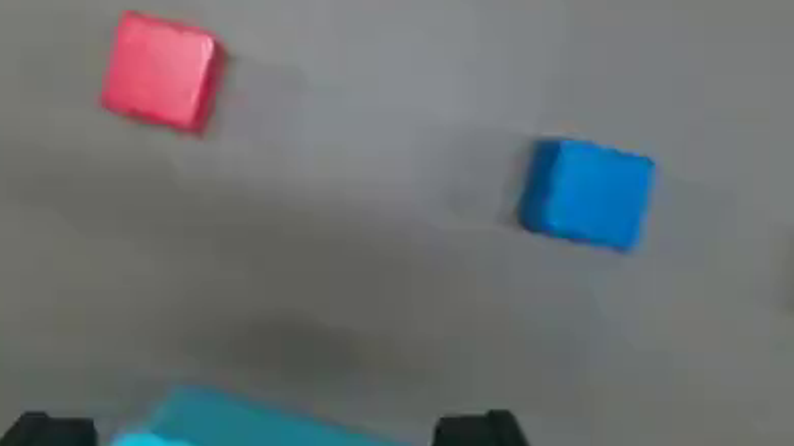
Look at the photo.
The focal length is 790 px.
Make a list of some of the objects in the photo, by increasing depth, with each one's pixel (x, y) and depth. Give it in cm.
blue cube: [577, 190], 39.4 cm
red cube: [159, 72], 39.8 cm

